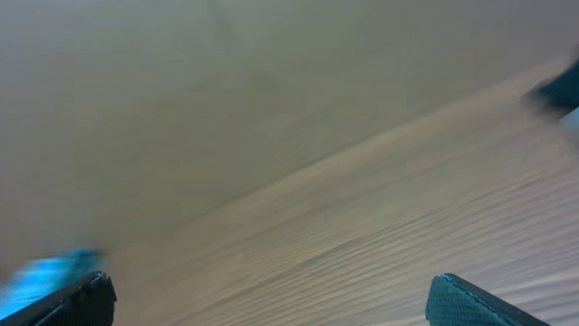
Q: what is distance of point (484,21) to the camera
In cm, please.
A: 52.0 centimeters
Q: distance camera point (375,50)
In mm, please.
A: 546 millimeters
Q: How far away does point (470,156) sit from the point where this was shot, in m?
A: 0.430 meters
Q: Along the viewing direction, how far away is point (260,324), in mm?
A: 363 millimeters
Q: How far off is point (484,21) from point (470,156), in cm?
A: 23.3 centimeters
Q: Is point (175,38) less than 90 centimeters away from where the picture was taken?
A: yes
